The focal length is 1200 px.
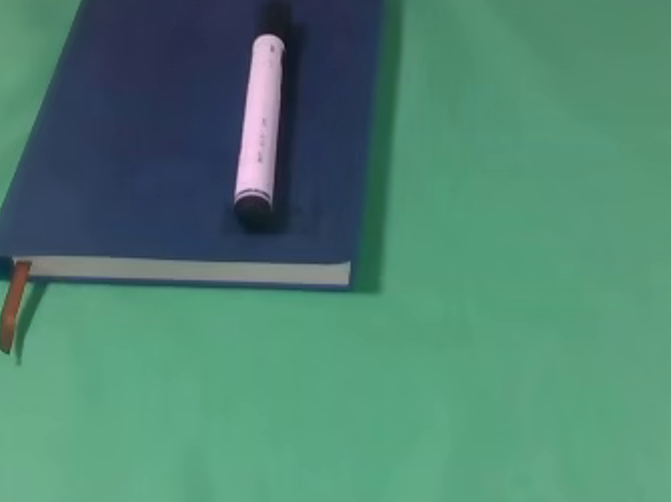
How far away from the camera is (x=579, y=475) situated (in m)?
0.429

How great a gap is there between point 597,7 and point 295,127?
7.22 inches

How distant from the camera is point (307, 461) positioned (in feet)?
1.438

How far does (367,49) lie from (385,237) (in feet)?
0.367

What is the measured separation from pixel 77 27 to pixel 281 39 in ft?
0.381

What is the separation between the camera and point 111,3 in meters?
0.631

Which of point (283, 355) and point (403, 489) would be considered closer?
point (403, 489)

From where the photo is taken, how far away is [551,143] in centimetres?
55.9

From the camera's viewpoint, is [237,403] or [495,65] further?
[495,65]

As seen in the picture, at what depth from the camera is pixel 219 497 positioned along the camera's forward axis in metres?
0.428

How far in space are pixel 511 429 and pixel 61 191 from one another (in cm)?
22.4

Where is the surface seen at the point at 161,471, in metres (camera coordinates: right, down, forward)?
(-0.064, 0.081, 0.438)

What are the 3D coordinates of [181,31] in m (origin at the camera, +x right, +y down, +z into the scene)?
(-0.077, -0.110, 0.608)

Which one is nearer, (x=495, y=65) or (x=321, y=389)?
(x=321, y=389)

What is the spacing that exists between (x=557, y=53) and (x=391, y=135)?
0.326 feet

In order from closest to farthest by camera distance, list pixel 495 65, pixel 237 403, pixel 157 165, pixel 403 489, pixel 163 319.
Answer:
pixel 403 489 < pixel 237 403 < pixel 163 319 < pixel 157 165 < pixel 495 65

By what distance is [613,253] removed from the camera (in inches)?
19.95

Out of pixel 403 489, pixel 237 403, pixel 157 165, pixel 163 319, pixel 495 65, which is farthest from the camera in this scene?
pixel 495 65

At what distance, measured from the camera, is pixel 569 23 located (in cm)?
62.5

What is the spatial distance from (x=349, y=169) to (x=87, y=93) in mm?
142

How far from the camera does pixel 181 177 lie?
0.530 metres

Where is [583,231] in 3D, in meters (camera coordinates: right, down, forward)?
(0.103, -0.008, 0.517)

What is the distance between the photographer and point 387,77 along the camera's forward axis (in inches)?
23.72
